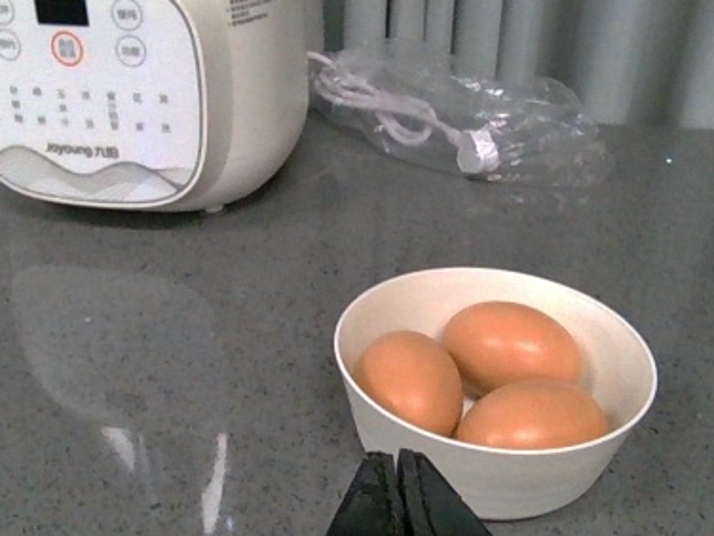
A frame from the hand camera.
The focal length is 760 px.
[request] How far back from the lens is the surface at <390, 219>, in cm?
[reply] 49.7 cm.
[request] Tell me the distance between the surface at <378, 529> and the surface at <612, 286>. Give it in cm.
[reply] 37.8 cm.
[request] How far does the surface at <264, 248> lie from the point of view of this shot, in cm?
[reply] 45.3 cm.
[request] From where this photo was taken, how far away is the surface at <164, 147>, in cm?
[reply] 42.3 cm.
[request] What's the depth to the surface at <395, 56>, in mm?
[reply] 635 mm.
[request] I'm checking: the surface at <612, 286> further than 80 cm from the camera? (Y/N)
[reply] N.
